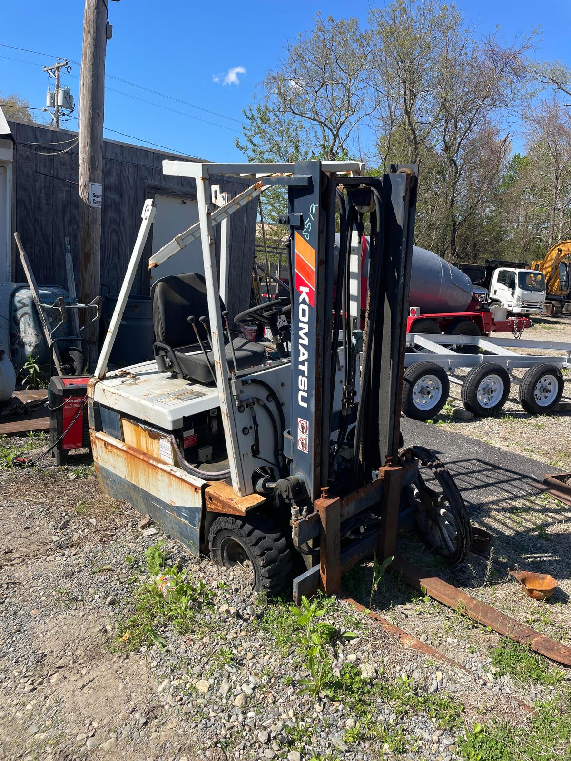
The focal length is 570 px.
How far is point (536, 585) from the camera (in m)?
3.756
